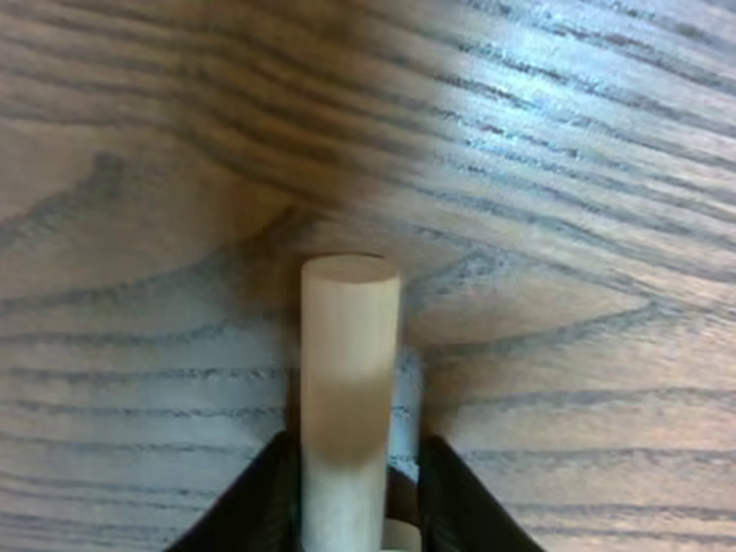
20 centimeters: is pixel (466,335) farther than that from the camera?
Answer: nope
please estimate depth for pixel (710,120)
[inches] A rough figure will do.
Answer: Close to 3 inches.
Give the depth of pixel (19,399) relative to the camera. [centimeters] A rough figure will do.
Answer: 10 centimeters or so.
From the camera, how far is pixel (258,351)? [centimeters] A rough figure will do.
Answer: 9 centimeters, roughly.
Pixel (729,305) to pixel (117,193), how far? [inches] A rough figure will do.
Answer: The distance is about 4 inches.
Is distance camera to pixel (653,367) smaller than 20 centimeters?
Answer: yep
